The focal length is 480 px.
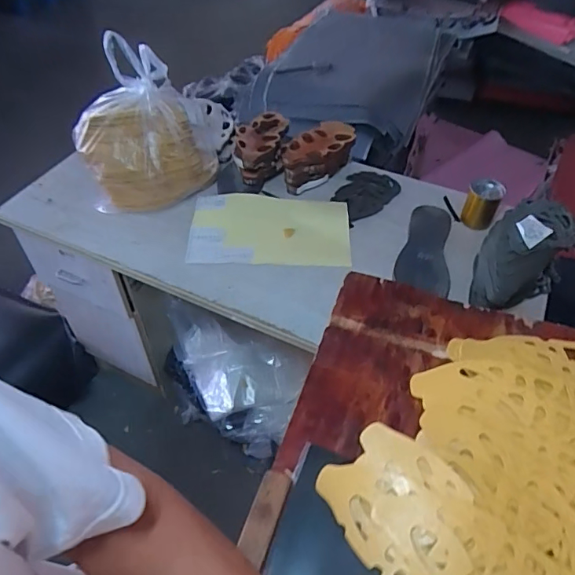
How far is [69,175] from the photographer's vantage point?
1.167 m

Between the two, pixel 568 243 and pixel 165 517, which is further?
pixel 568 243

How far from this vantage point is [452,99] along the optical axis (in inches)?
102.12

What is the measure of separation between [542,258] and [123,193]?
86.4cm

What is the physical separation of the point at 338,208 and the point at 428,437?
620 mm

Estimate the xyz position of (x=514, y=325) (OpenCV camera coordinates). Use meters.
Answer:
(0.348, 0.059, 0.734)

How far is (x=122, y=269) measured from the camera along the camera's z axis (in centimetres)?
100.8

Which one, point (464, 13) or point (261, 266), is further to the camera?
point (464, 13)

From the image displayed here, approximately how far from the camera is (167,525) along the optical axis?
0.348 metres

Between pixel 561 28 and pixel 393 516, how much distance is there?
2.498m

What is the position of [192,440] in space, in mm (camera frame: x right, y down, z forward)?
(-306, 490, 1533)

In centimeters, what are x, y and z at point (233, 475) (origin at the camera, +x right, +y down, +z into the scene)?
(-16.2, 56.5, 143.5)

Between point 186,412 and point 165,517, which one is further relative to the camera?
point 186,412

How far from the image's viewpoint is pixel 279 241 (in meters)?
1.053

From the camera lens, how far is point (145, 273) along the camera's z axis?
1.003 metres

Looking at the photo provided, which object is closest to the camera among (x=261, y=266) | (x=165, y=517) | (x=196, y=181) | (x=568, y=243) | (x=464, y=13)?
(x=165, y=517)

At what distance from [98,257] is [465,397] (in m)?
0.805

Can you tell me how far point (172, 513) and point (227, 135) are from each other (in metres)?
1.067

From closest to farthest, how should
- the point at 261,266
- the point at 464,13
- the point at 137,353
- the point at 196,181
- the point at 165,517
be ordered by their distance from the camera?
the point at 165,517 < the point at 261,266 < the point at 196,181 < the point at 137,353 < the point at 464,13

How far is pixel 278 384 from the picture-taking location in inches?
49.12

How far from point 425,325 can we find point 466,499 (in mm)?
274

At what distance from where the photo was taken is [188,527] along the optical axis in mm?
356

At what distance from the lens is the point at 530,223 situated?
0.846 metres
